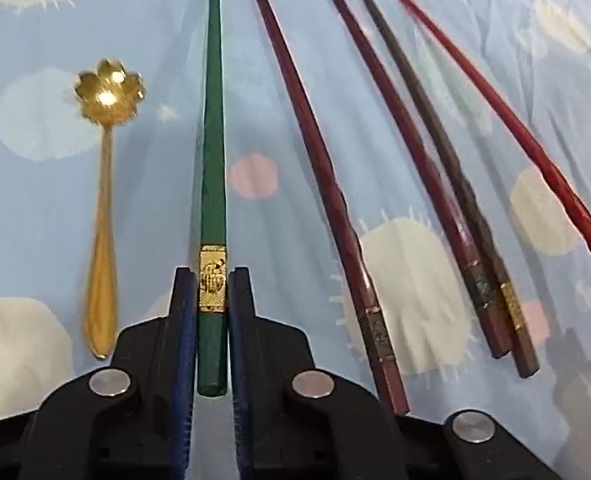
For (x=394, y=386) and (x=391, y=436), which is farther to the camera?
(x=394, y=386)

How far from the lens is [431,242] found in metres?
0.206

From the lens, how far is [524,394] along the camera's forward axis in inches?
7.39

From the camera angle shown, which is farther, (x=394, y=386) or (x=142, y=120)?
(x=142, y=120)

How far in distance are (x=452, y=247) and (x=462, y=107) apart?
0.263 ft

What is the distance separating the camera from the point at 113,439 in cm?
7.1

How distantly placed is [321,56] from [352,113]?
3.6cm

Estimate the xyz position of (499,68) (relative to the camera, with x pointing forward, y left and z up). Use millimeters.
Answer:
(268, -119, 91)

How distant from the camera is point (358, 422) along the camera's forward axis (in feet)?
0.237

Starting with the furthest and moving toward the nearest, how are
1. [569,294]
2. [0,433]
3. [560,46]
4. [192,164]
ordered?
[560,46]
[569,294]
[192,164]
[0,433]

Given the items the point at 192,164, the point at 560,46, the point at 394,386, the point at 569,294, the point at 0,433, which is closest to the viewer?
the point at 0,433

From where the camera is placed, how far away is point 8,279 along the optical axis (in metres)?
0.155

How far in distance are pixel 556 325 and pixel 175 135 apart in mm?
181

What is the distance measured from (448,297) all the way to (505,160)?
0.084 metres

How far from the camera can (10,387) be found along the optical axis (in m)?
0.141

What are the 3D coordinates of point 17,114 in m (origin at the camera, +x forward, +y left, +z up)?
(0.182, 0.111, 0.048)

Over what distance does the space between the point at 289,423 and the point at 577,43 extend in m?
0.339

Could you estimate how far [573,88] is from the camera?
0.279m

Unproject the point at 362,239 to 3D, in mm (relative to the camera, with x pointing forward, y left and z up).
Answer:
(198, -26, 0)

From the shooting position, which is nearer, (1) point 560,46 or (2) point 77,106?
(2) point 77,106

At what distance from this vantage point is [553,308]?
8.23 inches

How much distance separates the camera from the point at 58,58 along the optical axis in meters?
0.198

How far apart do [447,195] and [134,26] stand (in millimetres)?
161
